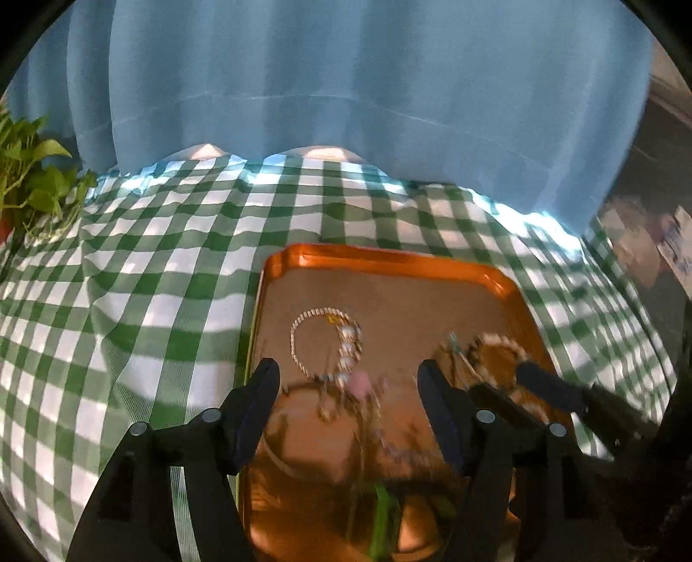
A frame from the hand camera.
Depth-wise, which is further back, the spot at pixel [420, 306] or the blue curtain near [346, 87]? Probably the blue curtain near [346, 87].
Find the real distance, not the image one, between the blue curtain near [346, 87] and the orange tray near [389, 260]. About 268 millimetres apart.
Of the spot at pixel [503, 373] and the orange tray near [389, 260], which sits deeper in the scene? The orange tray near [389, 260] is the farther one.
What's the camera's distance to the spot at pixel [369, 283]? Maybe 236 millimetres.
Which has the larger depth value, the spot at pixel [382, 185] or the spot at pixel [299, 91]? The spot at pixel [382, 185] is the more distant one.
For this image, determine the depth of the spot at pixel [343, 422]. The spot at pixel [343, 422] sits about 154 millimetres away.
